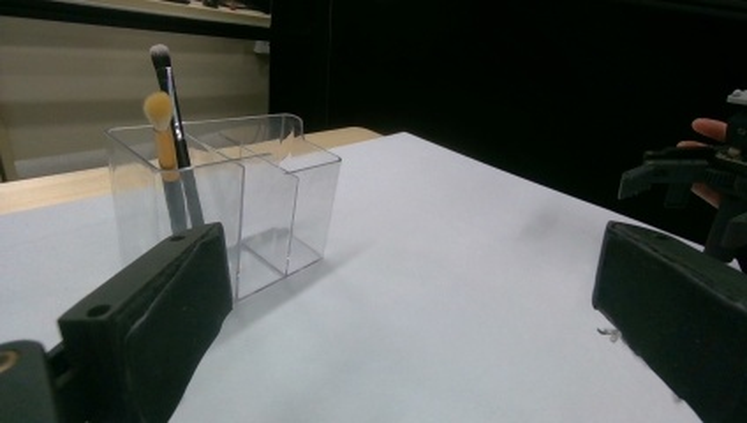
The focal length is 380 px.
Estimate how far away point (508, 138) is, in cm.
114.0
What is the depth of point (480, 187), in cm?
51.9
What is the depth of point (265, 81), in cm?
182.6
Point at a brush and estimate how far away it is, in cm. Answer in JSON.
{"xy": [157, 104], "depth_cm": 14.0}
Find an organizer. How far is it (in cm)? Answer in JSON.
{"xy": [259, 175], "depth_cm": 21.2}
